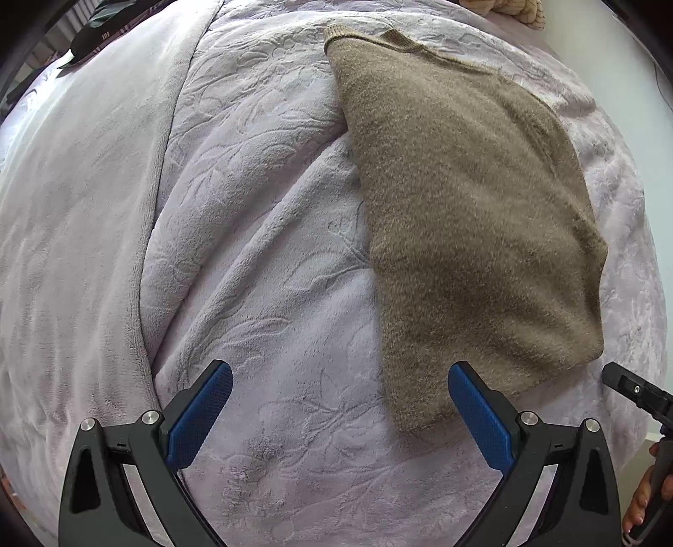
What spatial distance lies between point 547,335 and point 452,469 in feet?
0.473

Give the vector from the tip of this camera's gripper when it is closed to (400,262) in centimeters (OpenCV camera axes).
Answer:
(4.3, -5.2, 4.6)

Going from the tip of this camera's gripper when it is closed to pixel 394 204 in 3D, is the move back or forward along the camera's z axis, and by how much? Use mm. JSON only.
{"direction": "forward", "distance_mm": 50}

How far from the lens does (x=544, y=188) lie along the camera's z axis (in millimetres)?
194

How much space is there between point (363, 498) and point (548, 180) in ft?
1.153

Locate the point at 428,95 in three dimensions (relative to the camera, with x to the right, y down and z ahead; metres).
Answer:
(0.090, -0.190, 0.194)

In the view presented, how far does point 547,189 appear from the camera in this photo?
19.4 cm

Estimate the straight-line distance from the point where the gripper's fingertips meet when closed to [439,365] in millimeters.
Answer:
84

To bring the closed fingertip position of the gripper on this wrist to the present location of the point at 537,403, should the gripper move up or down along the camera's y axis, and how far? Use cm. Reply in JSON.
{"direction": "down", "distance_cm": 7.3}

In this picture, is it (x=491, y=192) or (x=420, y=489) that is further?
(x=491, y=192)

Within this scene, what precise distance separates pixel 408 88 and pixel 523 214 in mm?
164

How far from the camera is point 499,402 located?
0.070 m

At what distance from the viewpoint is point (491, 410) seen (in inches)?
2.68

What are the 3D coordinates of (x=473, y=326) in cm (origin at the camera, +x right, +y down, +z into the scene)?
(10.2, 2.9, 17.5)

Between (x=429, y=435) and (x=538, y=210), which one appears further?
(x=538, y=210)

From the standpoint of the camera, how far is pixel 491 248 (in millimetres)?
183

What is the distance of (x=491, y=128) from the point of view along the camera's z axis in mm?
199

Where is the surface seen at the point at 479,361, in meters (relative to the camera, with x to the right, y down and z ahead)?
(0.108, 0.057, 0.172)

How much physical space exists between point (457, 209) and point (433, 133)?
76mm

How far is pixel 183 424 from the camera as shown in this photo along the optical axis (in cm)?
6.1

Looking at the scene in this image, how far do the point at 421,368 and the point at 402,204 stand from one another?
119 mm

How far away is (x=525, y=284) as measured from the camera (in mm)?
182

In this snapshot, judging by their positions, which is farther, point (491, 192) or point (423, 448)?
point (491, 192)

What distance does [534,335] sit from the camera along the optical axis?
17.6 centimetres

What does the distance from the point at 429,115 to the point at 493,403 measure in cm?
23.8
